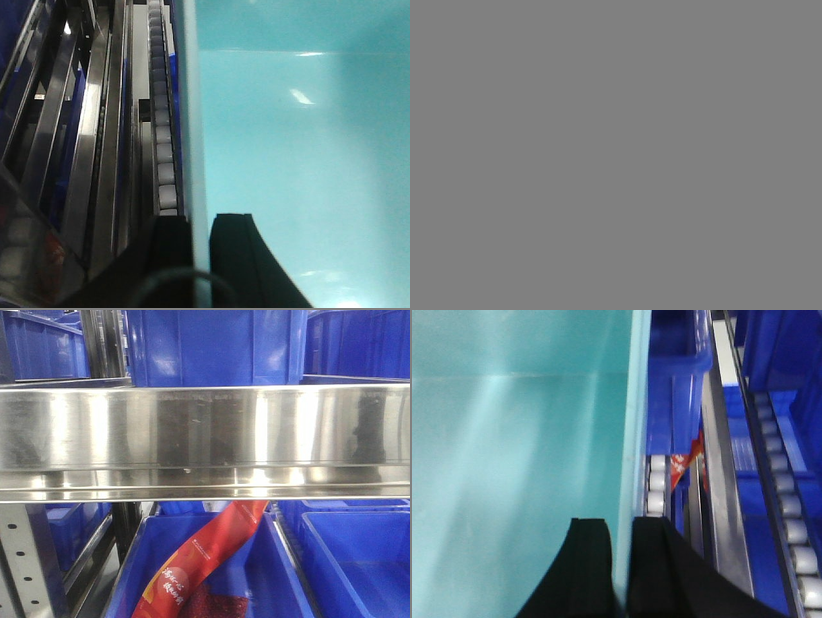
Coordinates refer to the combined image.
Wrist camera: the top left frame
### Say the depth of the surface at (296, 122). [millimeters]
213

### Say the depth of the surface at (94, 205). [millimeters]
410

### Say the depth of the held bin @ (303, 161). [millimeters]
209

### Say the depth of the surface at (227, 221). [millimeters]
100

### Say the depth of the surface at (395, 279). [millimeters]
198

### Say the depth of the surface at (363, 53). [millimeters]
229

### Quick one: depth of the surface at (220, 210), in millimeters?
210

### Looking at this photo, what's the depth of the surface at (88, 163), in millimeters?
446

